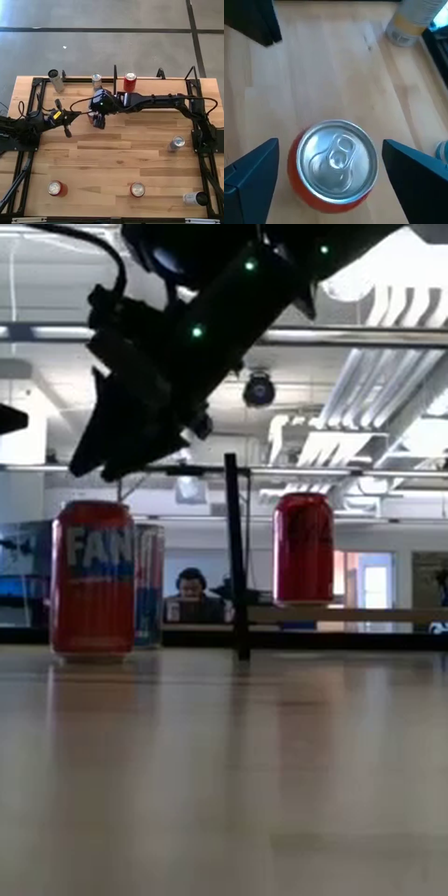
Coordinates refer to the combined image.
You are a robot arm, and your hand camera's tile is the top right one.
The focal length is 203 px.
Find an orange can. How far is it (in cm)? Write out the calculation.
Position in the image: (333, 160)
Opposite edges: (329, 120), (336, 212)
Size in pixels = sqrt((336 - 329)^2 + (212 - 120)^2) = 92 px
Physical size: about 5.9 cm
Distance from the camera = focal length * physical size / size in pixels = 203 * 5.9 / 92 = 13.0 cm
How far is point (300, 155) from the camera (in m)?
0.129
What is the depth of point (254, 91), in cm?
27.7
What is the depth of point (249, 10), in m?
0.085
